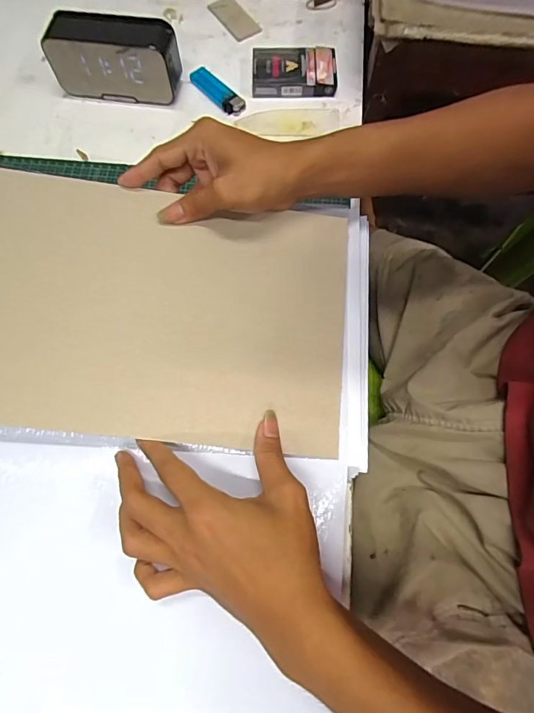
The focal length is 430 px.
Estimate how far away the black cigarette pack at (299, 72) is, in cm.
50.9
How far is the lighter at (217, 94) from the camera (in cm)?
50.8
